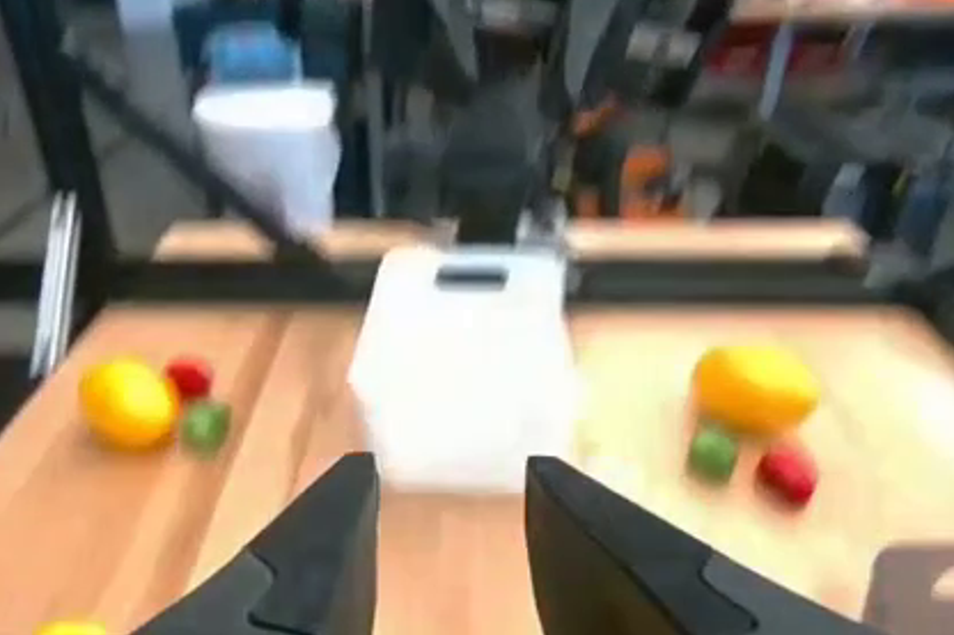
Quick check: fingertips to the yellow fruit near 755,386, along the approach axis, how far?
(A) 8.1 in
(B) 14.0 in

(B)

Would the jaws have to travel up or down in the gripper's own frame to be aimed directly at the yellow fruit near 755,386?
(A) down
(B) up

(A)

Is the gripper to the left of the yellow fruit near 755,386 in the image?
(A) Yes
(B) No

(A)

